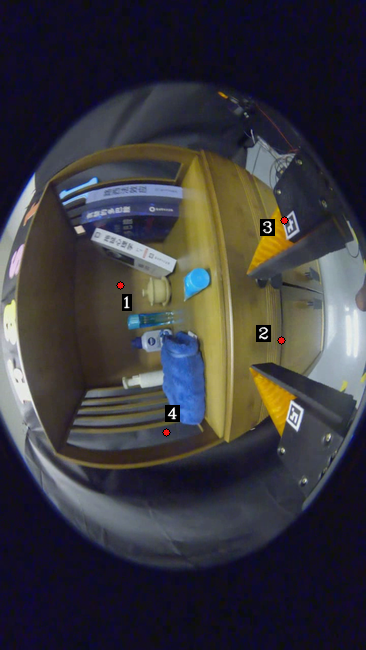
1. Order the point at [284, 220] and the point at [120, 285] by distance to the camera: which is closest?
the point at [284, 220]
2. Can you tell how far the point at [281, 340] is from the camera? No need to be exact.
about 26 centimetres
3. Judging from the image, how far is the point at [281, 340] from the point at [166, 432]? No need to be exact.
about 60 centimetres
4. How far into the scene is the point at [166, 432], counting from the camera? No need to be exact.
about 56 centimetres
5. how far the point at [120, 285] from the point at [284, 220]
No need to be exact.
about 54 centimetres
